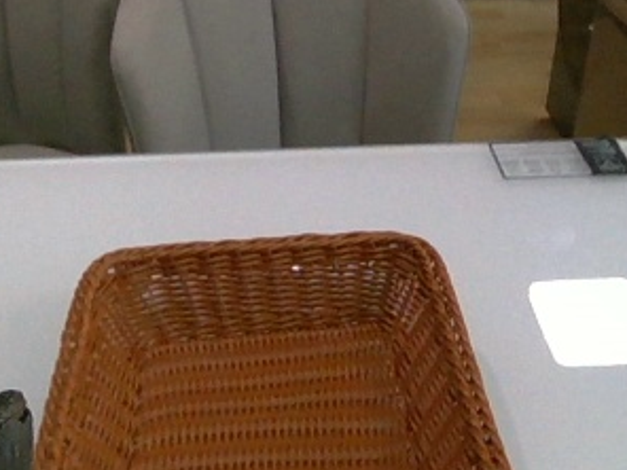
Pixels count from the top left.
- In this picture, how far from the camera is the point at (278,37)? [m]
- 1.093 m
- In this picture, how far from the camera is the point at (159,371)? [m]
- 0.570 m
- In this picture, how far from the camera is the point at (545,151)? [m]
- 0.863 m
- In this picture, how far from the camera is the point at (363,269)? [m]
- 0.595 m
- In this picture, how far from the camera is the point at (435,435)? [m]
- 0.494 m
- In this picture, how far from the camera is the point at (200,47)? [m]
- 1.076 m
